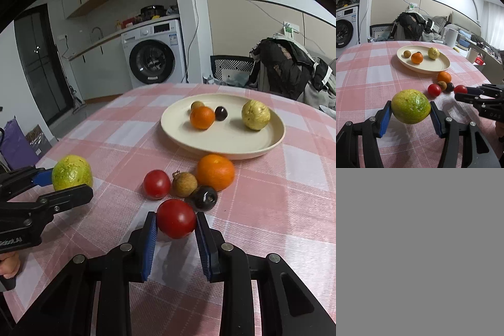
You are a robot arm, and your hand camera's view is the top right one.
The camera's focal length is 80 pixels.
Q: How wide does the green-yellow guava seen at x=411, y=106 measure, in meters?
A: 0.048 meters.
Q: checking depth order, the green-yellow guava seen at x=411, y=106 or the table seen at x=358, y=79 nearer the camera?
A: The green-yellow guava.
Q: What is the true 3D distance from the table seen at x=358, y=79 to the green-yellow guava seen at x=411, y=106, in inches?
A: 9.1 inches.
